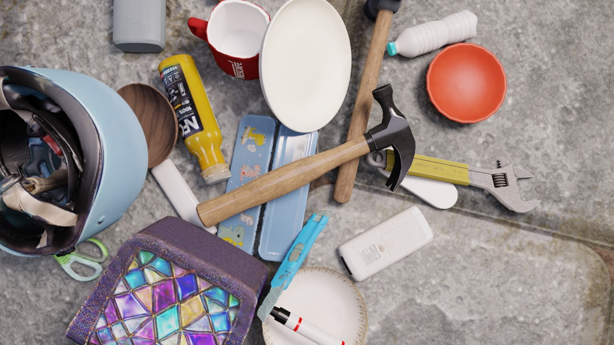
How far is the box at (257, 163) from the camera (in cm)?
64.0
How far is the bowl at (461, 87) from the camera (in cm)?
66.8
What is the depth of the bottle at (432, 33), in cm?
66.6
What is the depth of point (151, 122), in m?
0.612
